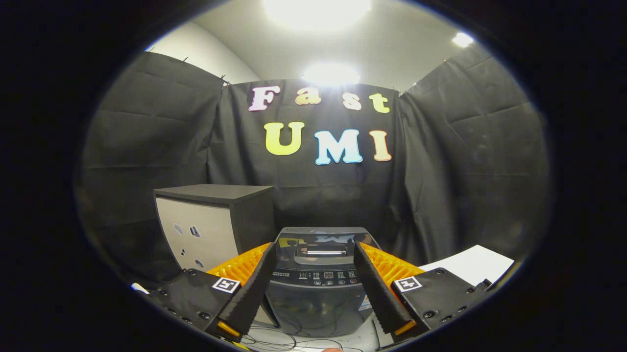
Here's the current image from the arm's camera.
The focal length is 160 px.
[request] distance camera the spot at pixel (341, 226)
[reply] It's 1.129 m away.
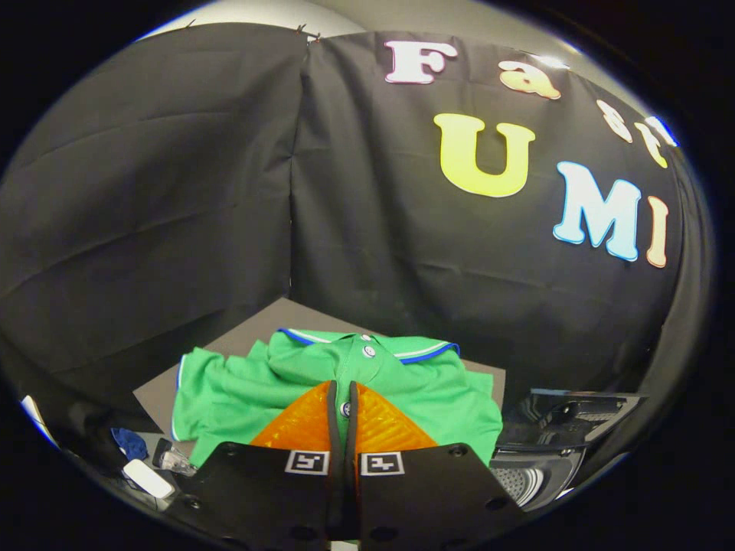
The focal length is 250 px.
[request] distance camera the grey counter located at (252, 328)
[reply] It's 0.356 m away.
